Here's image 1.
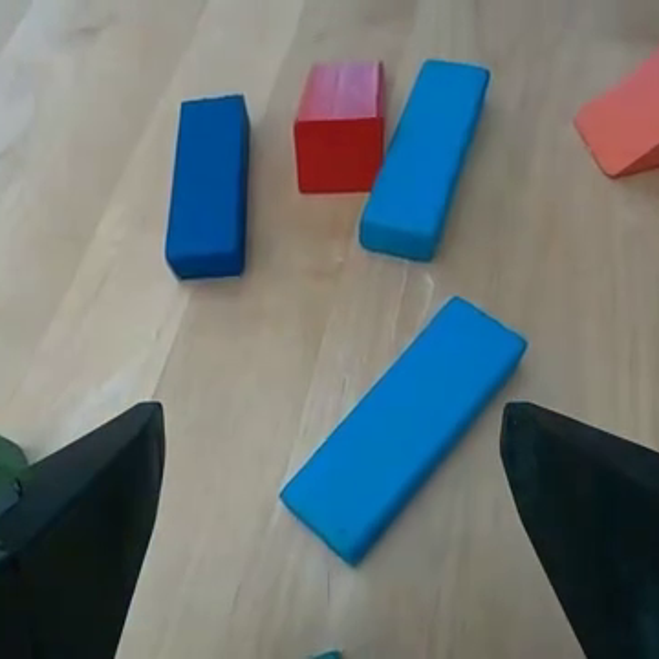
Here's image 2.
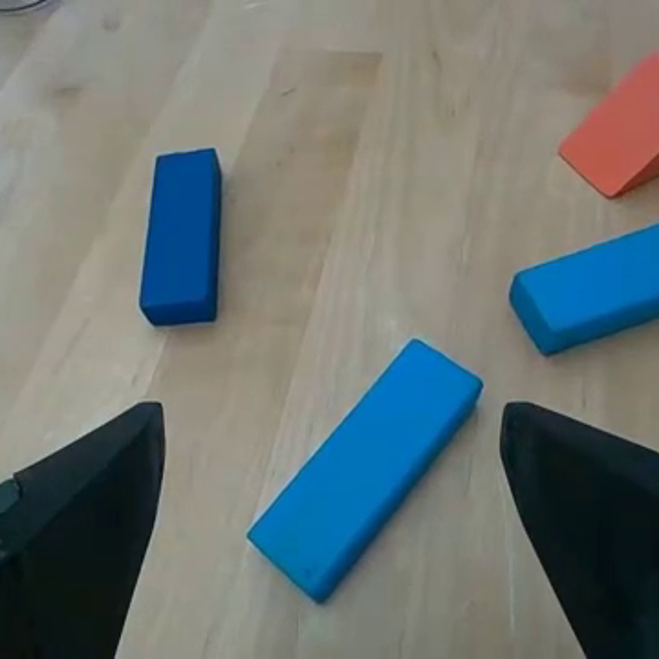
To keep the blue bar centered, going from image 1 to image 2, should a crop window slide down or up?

Down

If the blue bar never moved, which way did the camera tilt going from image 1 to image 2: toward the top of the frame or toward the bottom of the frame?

Toward the top of the frame

